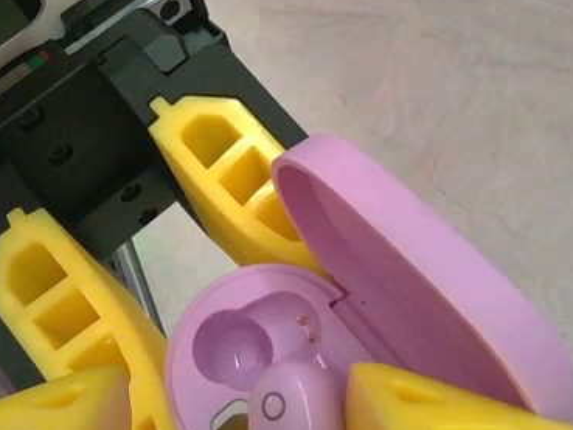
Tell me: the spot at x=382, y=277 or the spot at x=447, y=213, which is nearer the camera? Comparing the spot at x=382, y=277 and the spot at x=447, y=213, the smaller distance from the camera belongs to the spot at x=382, y=277.
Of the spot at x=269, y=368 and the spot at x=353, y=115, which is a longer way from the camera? Looking at the spot at x=269, y=368 and the spot at x=353, y=115, the one further back is the spot at x=353, y=115.
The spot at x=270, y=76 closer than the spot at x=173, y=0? No.
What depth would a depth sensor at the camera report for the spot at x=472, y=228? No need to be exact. Measured from the camera, the spot at x=472, y=228 is 41 cm away.
